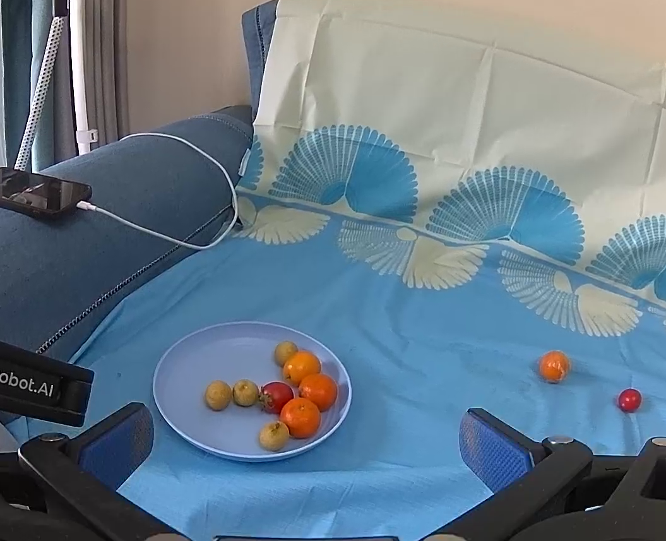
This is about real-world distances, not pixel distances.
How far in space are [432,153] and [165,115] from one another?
708mm

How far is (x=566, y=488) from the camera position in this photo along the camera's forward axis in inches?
2.83

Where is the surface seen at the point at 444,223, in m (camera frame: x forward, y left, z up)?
(0.787, -0.190, 0.081)

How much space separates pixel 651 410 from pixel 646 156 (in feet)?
1.406

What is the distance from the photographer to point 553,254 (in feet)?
2.326

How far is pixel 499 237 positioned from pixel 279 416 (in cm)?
50.1

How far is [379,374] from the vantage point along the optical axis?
517 millimetres

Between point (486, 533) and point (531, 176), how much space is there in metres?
0.762

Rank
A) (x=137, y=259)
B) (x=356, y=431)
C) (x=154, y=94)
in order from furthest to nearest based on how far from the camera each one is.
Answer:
1. (x=154, y=94)
2. (x=137, y=259)
3. (x=356, y=431)

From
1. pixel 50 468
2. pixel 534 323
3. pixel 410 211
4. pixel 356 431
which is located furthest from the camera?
pixel 410 211

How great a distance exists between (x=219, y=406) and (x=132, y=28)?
104.1 cm

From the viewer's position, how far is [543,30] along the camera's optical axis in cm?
66.3

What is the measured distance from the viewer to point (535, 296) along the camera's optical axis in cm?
68.9

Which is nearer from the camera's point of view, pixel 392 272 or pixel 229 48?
pixel 392 272

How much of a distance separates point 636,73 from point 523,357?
53.2 centimetres

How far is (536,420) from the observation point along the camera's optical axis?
1.535ft

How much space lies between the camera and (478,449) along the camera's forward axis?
11.6cm

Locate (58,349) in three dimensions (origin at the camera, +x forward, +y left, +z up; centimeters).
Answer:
(44.2, 29.5, -8.2)

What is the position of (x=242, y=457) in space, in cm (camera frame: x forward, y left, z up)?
(36.4, 7.4, -15.4)

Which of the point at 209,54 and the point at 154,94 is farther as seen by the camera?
the point at 154,94

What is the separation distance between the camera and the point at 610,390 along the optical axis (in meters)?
0.514

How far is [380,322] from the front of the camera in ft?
1.959

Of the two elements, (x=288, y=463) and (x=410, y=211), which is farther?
(x=410, y=211)
